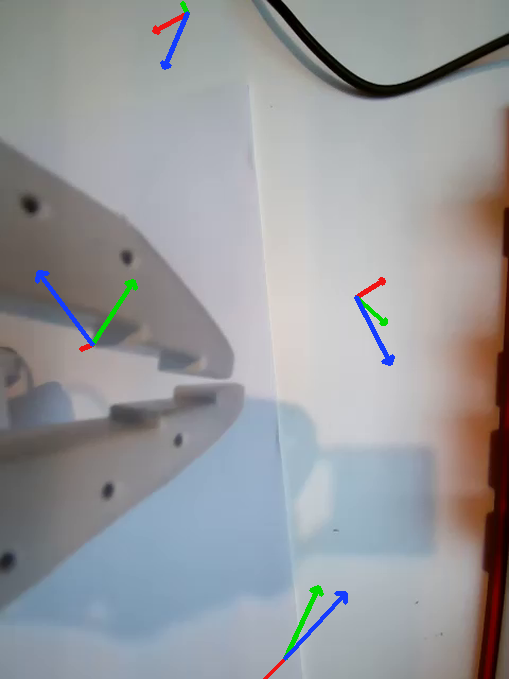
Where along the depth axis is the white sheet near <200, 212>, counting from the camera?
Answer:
~159 millimetres
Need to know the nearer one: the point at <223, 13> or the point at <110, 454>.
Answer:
the point at <110, 454>
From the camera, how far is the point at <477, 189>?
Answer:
~165 millimetres
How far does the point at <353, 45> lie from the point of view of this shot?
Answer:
~164 millimetres
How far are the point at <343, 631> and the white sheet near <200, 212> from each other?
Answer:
~183 millimetres
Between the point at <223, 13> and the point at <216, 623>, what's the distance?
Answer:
~263 millimetres
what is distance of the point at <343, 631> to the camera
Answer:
~149 millimetres
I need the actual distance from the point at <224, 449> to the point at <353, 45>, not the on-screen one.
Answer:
~187 millimetres
